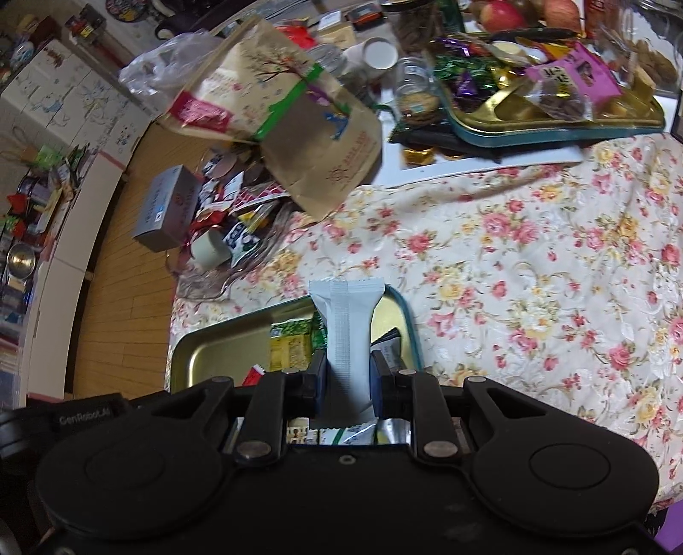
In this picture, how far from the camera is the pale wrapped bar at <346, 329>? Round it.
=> 13 centimetres
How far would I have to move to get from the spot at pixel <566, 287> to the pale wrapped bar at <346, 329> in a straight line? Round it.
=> 22 centimetres
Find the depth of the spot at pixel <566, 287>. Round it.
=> 24 centimetres
